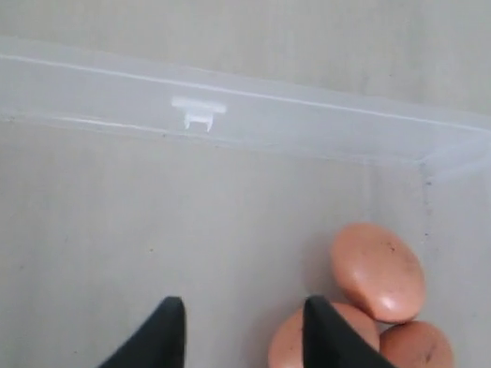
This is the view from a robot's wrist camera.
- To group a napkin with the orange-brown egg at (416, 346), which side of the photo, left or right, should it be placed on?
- right
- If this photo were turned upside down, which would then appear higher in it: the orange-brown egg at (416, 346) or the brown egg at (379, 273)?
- the orange-brown egg
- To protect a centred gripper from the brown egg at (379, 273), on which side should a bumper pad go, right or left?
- right
